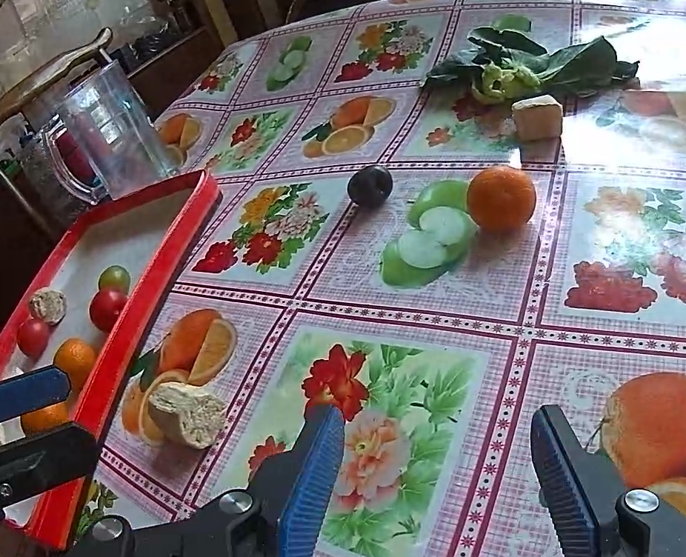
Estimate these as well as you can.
- Give me the range from the camera to the point at x=184, y=250. Report lengths in cm.
- ~32.5 centimetres
- Which sits further from the lens, the point at x=404, y=553 or the point at x=115, y=347?
- The point at x=115, y=347
- depth from camera for the point at x=449, y=198
Report lengths in cm.
- ~26.3 centimetres
- From the camera, how far is the point at x=597, y=504? Report lengths in cm.
- ~6.7 centimetres
- Is the point at x=250, y=504 nearer to the point the photo was taken from than the point at x=581, y=164? (Y/N)
- Y
- Based on this photo, what's the distance between the point at x=404, y=553 and the point at x=115, y=347? Report lengths in cm.
- ~20.3 centimetres
